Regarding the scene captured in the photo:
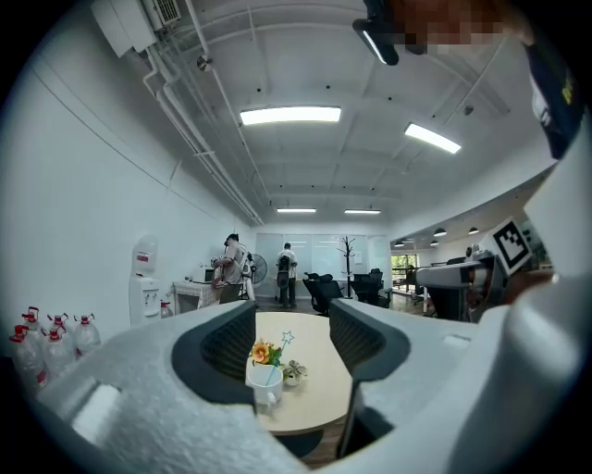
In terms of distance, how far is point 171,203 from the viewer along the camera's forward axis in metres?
1.710

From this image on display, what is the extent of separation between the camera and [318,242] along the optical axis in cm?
524.7

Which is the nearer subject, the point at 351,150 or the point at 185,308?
the point at 185,308

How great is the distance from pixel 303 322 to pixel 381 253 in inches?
213.66

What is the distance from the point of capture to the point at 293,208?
4.286m

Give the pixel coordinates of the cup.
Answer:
(265, 381)

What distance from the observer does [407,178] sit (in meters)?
3.638

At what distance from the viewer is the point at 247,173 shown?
3738 millimetres

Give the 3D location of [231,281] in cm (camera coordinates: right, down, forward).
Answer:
(-100.3, 72.8, 197.1)

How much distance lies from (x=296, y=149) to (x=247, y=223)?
124.22 inches

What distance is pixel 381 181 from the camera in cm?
403.2

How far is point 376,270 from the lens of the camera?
4.771 meters

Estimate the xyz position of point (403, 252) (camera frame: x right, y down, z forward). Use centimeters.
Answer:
(529.4, 88.0, 593.4)

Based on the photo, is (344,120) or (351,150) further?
(351,150)

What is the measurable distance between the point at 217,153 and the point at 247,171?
4.023 ft

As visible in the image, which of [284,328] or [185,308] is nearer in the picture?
[284,328]

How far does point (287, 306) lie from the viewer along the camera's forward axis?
3633 mm

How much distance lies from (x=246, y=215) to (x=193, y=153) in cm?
301.2
